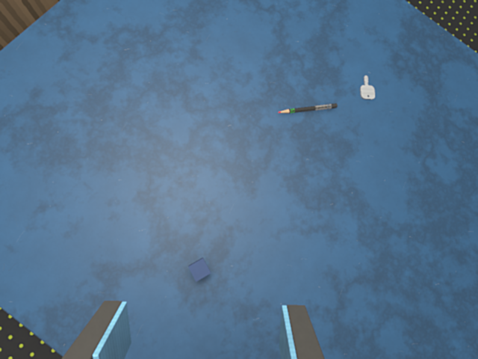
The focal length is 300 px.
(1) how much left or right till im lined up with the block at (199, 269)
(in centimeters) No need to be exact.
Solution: I'd say 4 cm to the left.
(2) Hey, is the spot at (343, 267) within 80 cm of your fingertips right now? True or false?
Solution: true
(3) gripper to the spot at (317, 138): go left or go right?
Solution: right
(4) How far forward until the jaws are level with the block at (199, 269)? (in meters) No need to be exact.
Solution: 0.25 m forward.
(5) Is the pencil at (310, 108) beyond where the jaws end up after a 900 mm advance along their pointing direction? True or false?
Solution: false
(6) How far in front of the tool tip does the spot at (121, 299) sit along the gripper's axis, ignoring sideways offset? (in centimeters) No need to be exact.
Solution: Roughly 24 cm.
